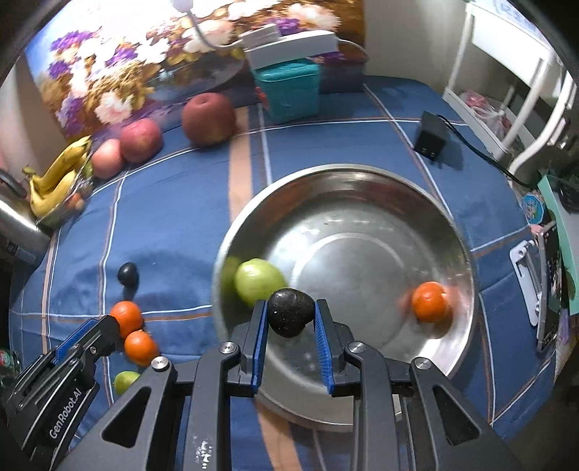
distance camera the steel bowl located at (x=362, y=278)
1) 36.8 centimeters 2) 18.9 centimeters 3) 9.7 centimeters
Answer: 2
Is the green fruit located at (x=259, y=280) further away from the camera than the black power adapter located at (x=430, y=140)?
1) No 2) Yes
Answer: 1
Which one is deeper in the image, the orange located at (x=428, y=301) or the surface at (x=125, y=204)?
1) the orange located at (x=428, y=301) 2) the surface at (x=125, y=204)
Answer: 2
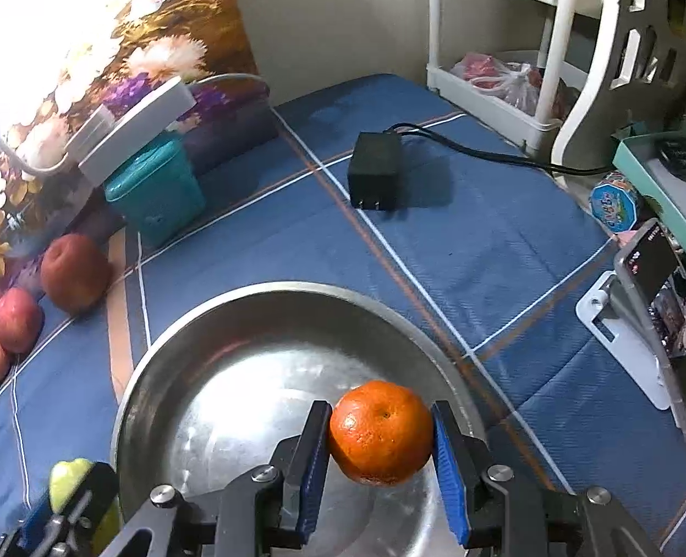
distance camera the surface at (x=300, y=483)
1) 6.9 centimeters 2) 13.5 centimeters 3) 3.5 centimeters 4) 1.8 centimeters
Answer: 1
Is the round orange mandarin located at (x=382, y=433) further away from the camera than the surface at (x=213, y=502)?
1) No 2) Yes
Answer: 2
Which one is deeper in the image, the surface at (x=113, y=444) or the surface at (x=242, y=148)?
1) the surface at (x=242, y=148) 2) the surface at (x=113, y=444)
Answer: 1
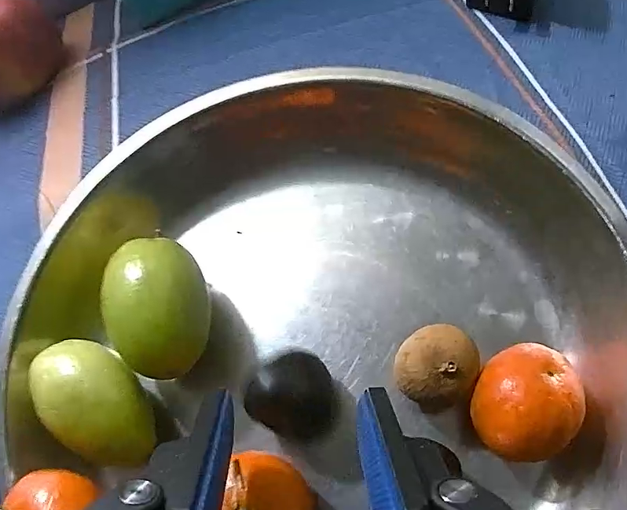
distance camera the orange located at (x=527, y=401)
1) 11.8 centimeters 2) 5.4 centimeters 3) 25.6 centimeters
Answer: 1
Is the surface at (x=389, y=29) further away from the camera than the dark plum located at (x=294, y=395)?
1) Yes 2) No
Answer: 1
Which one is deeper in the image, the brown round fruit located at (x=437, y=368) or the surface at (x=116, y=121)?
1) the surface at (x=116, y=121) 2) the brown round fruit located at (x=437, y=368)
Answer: 1
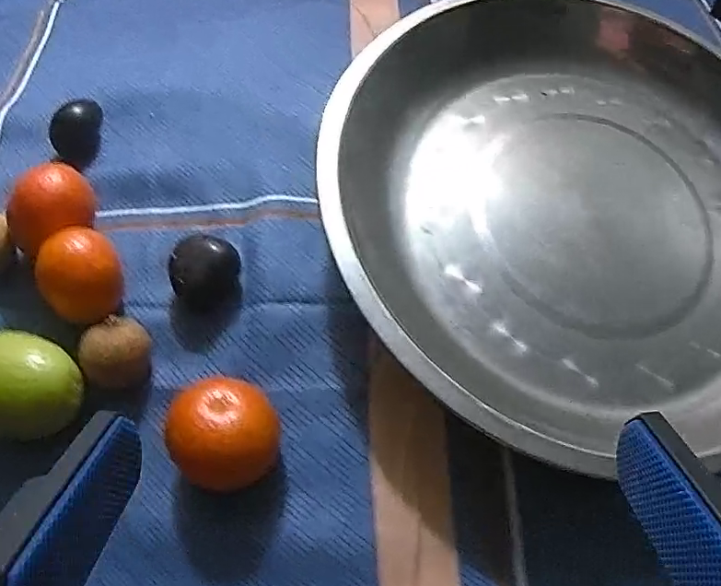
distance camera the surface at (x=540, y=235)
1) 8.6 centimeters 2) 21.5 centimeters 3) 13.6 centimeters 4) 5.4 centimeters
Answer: 2
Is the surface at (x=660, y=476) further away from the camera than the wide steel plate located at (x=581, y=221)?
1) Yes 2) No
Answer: 2
